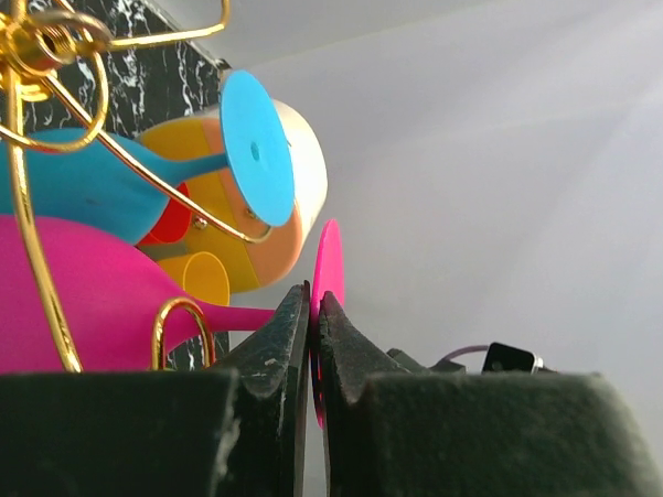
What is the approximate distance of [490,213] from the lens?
697mm

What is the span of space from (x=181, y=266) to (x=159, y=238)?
36 millimetres

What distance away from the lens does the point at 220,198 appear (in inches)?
19.58

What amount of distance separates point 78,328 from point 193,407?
12.9 centimetres

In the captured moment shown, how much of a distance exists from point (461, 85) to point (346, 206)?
28.8 centimetres

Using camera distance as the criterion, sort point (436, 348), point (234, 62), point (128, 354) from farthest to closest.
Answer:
point (234, 62), point (436, 348), point (128, 354)

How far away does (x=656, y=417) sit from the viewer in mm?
592

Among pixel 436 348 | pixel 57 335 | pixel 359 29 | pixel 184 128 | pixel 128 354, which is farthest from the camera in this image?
pixel 359 29

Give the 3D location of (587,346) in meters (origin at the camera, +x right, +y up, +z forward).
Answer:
(0.369, -0.141, 0.628)

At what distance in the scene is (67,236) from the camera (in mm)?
157

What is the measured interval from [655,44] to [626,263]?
1.097ft

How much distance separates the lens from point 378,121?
0.79m

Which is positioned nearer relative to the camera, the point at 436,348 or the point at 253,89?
the point at 253,89

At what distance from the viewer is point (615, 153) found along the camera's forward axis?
0.64m

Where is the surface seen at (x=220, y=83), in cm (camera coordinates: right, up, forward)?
(-22.8, 33.8, 87.1)

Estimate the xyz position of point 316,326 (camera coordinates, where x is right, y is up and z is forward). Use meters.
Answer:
(-0.004, -0.022, 0.124)

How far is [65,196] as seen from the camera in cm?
20.4

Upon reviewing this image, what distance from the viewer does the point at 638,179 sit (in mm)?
628

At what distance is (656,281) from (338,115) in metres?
0.58

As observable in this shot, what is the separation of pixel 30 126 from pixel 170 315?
43.3 cm

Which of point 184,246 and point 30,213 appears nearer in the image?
point 30,213

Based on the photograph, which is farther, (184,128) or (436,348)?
(436,348)

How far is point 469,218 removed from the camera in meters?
0.71
